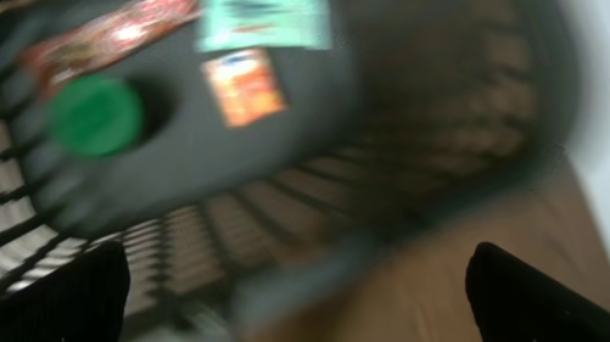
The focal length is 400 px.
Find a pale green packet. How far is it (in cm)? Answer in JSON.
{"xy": [261, 12], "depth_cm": 44.2}
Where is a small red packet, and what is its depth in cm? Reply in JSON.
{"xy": [239, 73], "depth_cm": 42.9}
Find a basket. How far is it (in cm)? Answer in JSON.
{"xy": [453, 34], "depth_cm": 30.6}
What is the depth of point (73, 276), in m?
0.07
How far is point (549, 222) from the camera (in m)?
0.57
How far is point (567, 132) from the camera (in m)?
0.24
